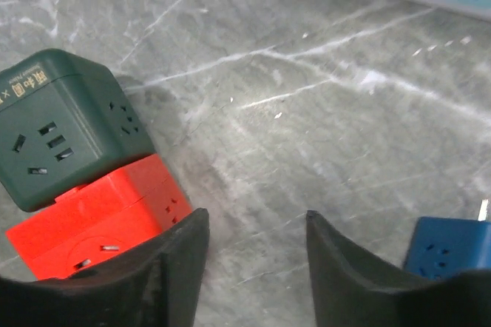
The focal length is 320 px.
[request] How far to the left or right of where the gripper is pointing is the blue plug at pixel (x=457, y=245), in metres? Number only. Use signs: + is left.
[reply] -0.095
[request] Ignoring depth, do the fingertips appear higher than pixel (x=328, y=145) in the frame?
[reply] no
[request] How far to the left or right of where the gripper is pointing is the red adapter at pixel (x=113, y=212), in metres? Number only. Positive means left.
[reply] +0.059
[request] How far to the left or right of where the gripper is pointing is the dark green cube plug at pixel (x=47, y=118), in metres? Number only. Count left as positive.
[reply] +0.089
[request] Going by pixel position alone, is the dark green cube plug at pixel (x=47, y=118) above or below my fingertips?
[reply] above
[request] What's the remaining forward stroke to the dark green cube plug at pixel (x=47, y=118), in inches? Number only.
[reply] 1.0
